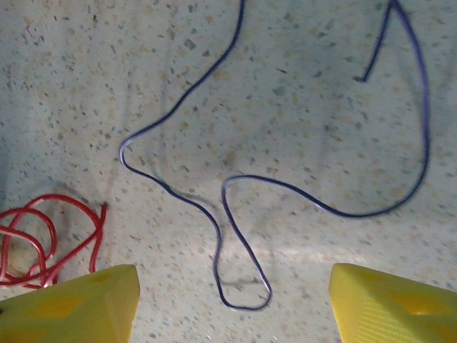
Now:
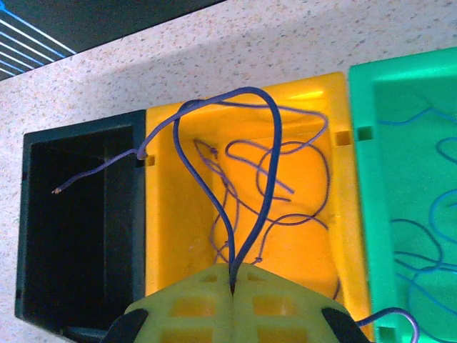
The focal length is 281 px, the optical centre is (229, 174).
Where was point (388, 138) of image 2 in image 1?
out of view
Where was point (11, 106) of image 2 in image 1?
out of view
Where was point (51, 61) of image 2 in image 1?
out of view
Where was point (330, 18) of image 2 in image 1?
out of view
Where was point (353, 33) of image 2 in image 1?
out of view
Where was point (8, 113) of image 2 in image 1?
out of view
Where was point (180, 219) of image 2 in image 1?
out of view
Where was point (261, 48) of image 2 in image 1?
out of view
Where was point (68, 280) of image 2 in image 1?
out of view
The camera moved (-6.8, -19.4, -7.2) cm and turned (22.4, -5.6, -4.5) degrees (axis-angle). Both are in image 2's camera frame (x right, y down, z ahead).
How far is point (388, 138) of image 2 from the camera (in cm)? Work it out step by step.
Match in image 1: out of view, so can't triangulate
Depth ~ 19.5 cm
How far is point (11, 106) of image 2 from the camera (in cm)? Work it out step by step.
Match in image 1: out of view, so can't triangulate
Depth ~ 36.3 cm
